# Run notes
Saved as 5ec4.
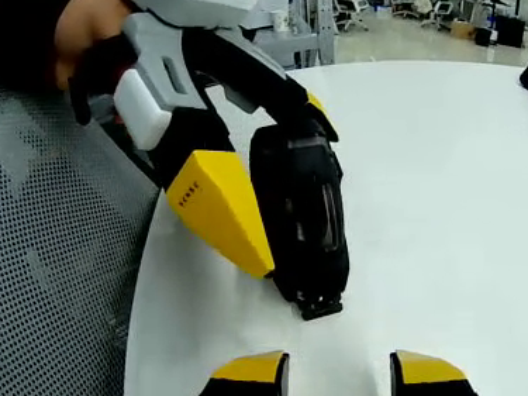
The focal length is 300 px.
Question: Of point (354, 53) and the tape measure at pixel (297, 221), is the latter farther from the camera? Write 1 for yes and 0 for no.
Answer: 0

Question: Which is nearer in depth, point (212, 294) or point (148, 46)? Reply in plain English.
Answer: The nearer one is point (148, 46).

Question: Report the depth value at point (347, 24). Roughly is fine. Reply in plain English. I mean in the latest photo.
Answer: About 346 cm.

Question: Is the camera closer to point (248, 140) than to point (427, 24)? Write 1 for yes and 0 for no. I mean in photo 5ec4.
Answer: 1

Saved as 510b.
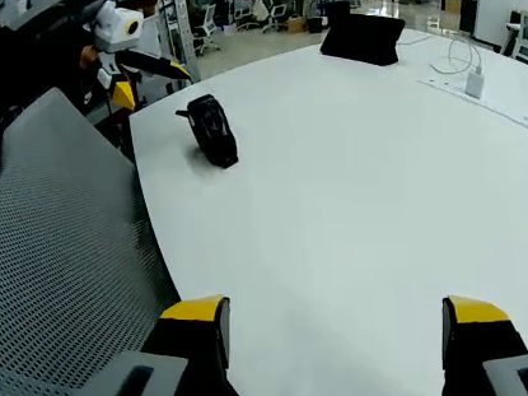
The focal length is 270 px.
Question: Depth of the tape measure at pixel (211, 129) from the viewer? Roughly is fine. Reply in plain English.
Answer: 35 cm.

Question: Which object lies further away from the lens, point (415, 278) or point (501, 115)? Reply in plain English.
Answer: The farther one is point (501, 115).

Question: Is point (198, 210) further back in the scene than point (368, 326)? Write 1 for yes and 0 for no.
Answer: 1

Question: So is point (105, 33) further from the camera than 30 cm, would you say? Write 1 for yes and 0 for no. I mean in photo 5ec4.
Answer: 0

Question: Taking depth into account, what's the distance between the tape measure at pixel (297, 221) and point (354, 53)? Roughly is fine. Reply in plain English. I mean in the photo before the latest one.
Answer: I get 306 cm.

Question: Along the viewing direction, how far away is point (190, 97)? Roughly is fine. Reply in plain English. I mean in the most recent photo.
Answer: Roughly 61 cm from the viewpoint.

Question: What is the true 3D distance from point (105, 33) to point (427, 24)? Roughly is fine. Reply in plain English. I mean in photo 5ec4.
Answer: Estimated: 509 cm.

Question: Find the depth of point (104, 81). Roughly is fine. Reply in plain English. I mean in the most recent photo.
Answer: That's 32 cm.

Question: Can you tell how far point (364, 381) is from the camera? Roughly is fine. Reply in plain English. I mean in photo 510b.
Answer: Close to 16 cm.

